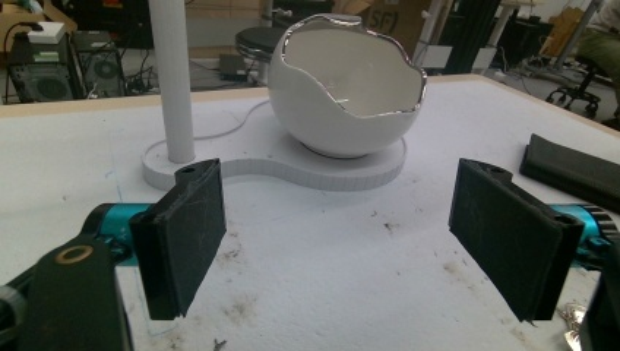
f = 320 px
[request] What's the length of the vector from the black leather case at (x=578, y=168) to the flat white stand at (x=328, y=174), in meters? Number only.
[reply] 0.284
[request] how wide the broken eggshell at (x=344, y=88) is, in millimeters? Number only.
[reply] 125
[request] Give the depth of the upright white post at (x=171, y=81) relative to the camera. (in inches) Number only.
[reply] 8.4
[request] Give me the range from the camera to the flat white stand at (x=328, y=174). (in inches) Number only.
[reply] 10.4
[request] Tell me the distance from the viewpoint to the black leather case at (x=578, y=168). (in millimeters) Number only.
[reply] 339
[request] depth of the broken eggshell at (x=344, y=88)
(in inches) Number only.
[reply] 13.3
